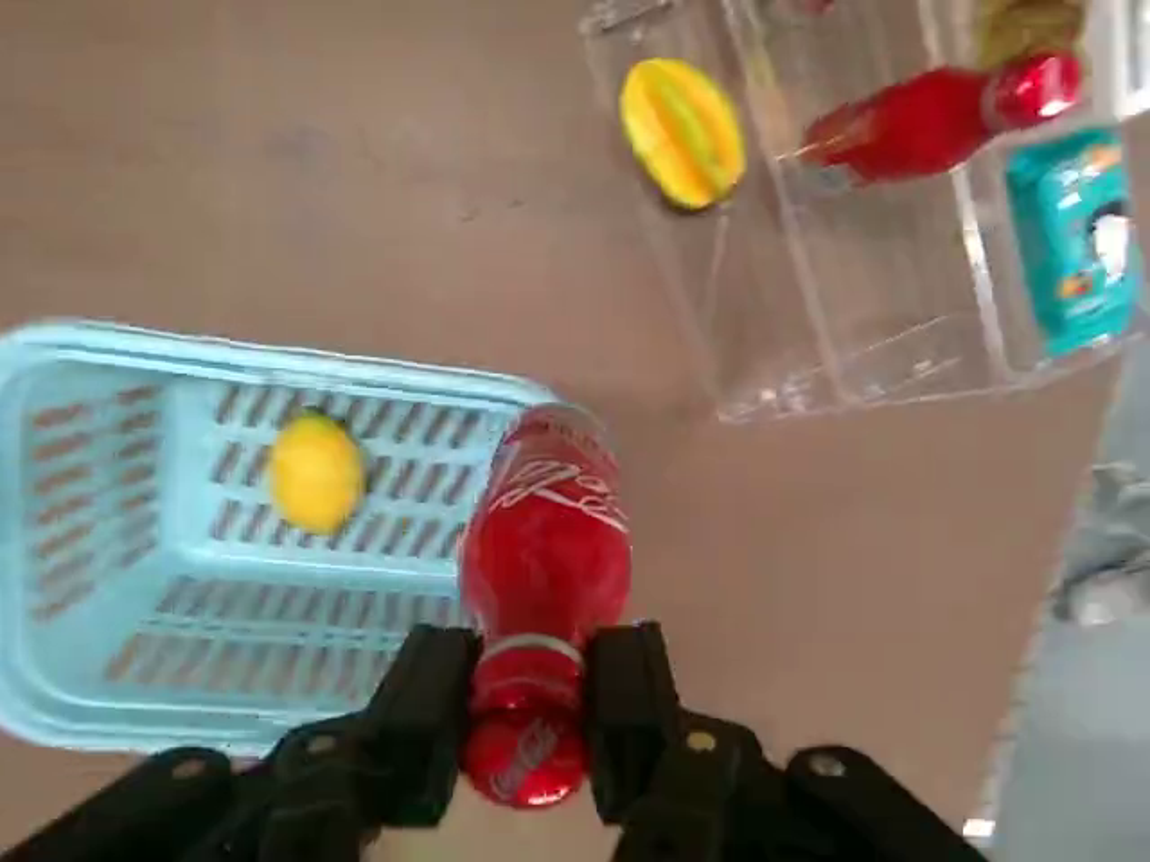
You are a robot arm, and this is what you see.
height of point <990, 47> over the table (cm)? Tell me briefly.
Measured up from the table, point <990, 47> is at 18.2 cm.
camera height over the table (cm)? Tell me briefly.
The lens's height over the table is 54.0 cm.
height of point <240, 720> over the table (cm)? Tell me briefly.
Point <240, 720> is 16.9 cm above the table.
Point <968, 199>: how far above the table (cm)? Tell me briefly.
Measured up from the table, point <968, 199> is at 15.3 cm.
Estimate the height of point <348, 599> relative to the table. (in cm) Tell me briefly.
Measured up from the table, point <348, 599> is at 3.6 cm.
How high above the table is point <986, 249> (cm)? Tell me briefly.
Point <986, 249> is 15.3 cm above the table.
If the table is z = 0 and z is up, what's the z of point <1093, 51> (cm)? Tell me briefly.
Point <1093, 51> is 23.9 cm above the table.
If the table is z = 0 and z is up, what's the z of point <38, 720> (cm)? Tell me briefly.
Point <38, 720> is 17.9 cm above the table.
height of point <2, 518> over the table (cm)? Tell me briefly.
Point <2, 518> is 16.7 cm above the table.
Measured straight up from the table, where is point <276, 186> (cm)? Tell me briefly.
Measured up from the table, point <276, 186> is at 0.0 cm.
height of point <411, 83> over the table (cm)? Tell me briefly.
Relative to the table, the height of point <411, 83> is 0.0 cm.
